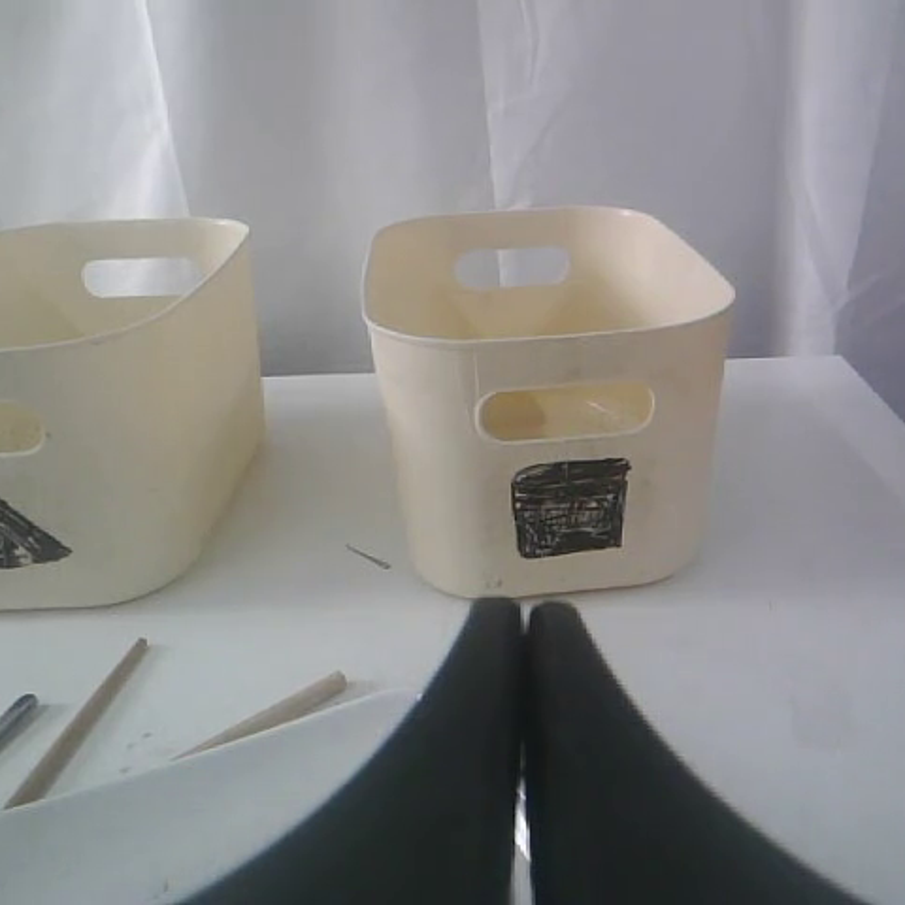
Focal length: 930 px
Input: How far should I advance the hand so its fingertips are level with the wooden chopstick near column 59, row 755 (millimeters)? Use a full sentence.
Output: Counting only the direction the gripper points, the wooden chopstick near column 59, row 755 is ahead of the jaw tips by 208 mm.
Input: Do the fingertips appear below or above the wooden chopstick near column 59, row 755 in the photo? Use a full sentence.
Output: In the photo, the fingertips are above the wooden chopstick near column 59, row 755.
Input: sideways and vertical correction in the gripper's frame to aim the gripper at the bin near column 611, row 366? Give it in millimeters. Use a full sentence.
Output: The in-plane displacement from the gripper axis to the bin near column 611, row 366 amounts to 40 mm to the right and 44 mm down.
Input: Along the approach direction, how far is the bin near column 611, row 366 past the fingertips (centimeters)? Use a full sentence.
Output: The approach-axis offset between the TCP and the bin near column 611, row 366 is 26 cm.
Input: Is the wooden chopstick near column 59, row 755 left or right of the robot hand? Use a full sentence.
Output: The side of the gripper that the wooden chopstick near column 59, row 755 is on is the left.
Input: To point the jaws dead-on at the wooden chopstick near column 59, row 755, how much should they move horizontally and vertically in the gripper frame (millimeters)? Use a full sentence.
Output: The in-plane displacement from the gripper axis to the wooden chopstick near column 59, row 755 amounts to 184 mm to the left and 190 mm down.
